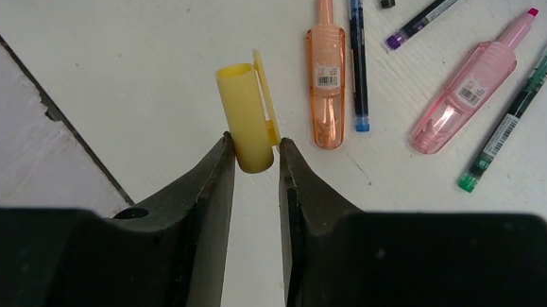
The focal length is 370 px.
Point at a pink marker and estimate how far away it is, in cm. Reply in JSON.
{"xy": [490, 63], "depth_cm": 23.7}
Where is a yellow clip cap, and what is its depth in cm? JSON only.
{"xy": [255, 133], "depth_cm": 13.5}
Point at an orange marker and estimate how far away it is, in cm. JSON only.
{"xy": [326, 37], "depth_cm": 25.1}
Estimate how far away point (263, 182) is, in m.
0.278
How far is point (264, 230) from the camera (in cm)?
28.1
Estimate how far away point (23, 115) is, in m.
0.304
